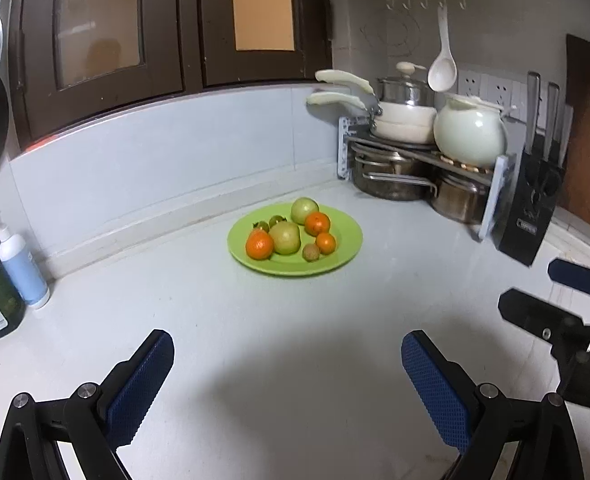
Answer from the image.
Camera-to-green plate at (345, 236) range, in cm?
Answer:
45.8
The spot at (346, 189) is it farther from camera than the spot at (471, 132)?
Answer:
yes
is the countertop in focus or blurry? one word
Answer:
Focused
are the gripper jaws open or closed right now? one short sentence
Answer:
The gripper jaws are open.
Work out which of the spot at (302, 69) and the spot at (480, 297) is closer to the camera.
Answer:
spot at (480, 297)
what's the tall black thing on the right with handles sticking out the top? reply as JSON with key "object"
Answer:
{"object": "knife block"}
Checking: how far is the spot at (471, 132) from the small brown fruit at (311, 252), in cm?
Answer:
35.4
